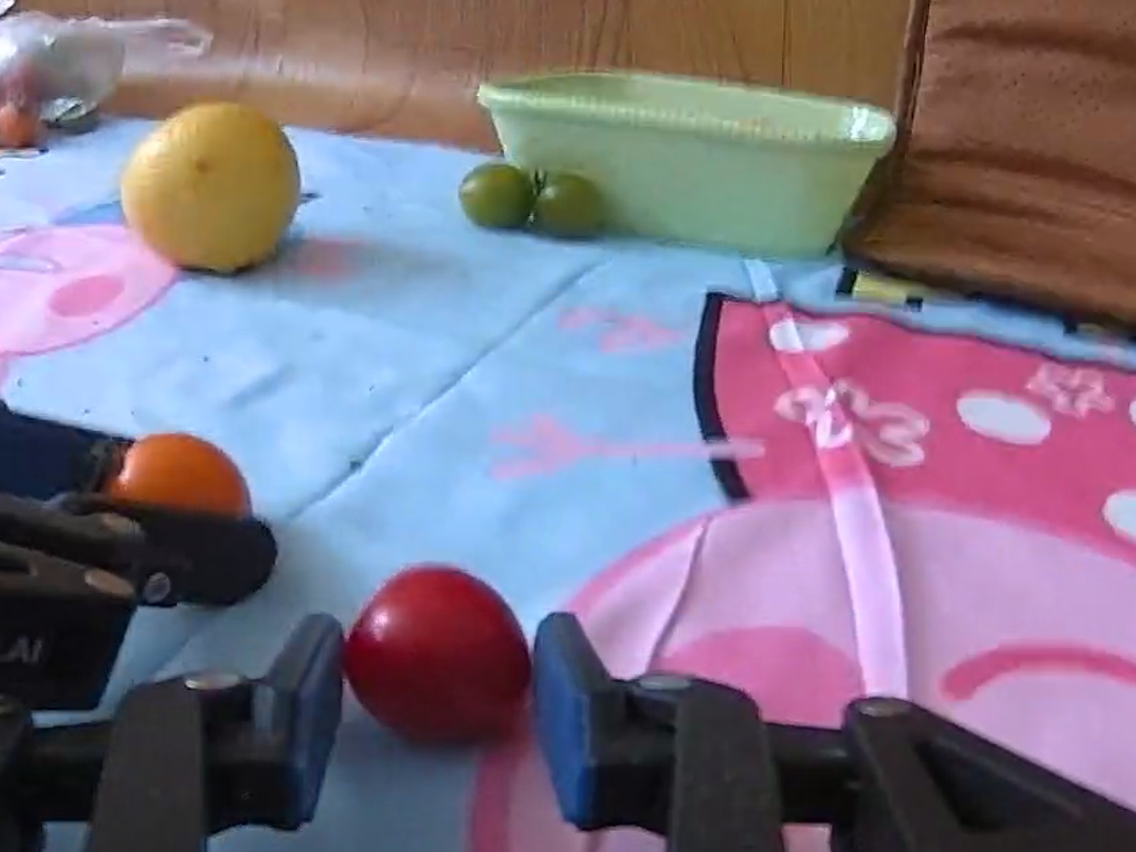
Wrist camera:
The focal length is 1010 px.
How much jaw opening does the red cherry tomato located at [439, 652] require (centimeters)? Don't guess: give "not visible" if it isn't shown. 3.1 cm
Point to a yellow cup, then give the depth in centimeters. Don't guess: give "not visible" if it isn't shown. not visible
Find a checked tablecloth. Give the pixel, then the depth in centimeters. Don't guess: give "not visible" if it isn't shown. not visible
